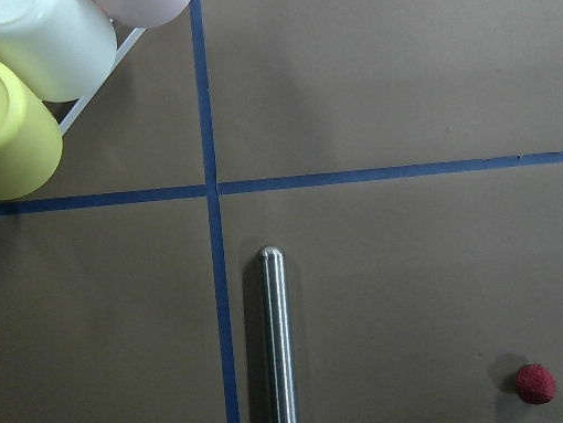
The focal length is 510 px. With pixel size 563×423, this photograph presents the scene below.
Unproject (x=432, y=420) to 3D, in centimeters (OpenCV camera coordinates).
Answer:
(12.1, 16.8, 41.7)

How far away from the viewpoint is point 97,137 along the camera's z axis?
1.368 ft

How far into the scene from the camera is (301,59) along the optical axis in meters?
0.43

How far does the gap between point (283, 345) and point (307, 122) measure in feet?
0.60

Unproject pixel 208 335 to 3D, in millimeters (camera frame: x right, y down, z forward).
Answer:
(-58, 98, 411)

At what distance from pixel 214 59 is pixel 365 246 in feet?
0.66

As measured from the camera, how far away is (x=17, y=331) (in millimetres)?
401

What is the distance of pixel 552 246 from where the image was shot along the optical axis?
1.425 feet

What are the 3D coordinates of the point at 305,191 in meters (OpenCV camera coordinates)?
(0.020, -0.017, 0.425)

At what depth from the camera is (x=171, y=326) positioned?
40.9 centimetres

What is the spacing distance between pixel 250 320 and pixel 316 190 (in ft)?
0.39

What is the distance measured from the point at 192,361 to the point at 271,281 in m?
0.09

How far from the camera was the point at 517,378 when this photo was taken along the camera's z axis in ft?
1.36

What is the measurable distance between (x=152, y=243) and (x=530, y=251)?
0.31m

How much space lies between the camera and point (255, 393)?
410 mm

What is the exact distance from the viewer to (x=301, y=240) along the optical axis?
0.42m

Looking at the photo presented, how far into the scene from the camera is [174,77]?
425 mm

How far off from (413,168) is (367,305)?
121 millimetres
